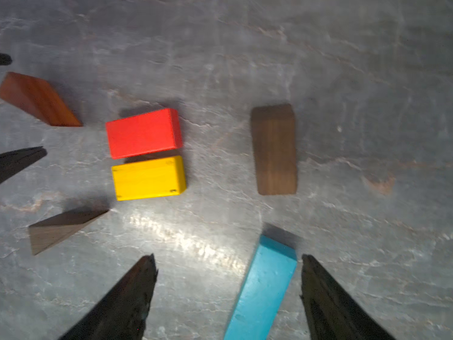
The real-world distance between the teal bar near (266,287) and the brown block near (274,149) is approximately 10 centimetres.
To grasp the brown block, the gripper must open about 3 centimetres.
The distance from the camera to the teal bar is 15 centimetres.
